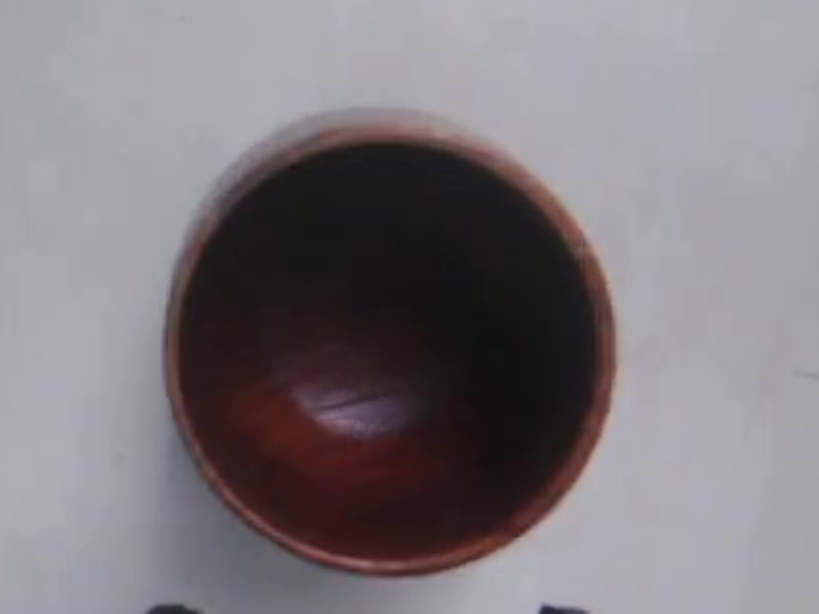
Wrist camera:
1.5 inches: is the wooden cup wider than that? yes
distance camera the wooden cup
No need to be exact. approximately 8 inches
